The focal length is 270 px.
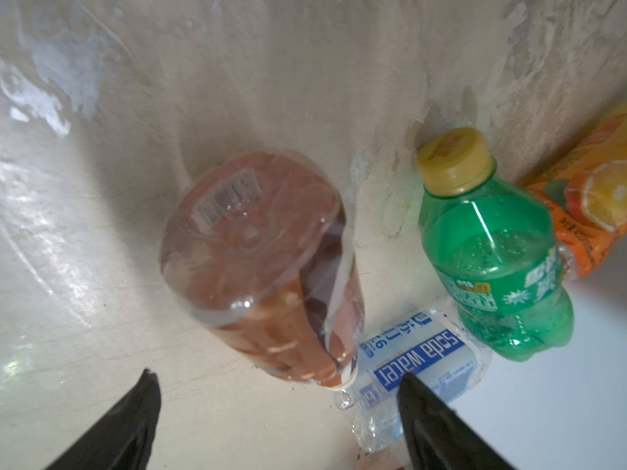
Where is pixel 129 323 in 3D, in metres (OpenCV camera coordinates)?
(-0.087, 0.039, 0.119)

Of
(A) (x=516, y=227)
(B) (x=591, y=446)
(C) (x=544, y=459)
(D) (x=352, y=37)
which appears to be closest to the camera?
(D) (x=352, y=37)

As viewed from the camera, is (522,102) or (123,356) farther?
(522,102)

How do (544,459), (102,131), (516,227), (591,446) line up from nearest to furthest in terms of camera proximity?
1. (102,131)
2. (516,227)
3. (591,446)
4. (544,459)

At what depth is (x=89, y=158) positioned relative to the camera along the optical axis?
0.08 metres

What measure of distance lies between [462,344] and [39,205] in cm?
26.7

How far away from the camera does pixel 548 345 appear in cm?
19.3

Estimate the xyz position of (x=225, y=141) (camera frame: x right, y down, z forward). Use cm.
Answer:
(-3.6, -3.5, 10.3)

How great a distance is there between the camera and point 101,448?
0.193ft

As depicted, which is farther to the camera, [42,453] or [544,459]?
[544,459]

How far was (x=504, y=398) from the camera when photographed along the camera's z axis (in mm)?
296

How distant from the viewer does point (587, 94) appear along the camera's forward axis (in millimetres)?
223

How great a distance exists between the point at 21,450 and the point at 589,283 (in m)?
0.36

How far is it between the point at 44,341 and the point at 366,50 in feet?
0.59

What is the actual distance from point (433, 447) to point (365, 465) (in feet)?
1.49

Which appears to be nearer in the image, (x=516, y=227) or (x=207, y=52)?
(x=207, y=52)

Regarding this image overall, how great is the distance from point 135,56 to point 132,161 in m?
0.03

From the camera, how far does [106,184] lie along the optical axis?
0.290 ft

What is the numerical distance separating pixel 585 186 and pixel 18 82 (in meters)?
0.29

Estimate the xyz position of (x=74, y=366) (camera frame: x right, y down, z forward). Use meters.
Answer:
(-0.112, 0.058, 0.114)

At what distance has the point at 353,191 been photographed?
0.497ft

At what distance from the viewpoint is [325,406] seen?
26.5 cm

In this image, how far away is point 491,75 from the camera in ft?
0.54
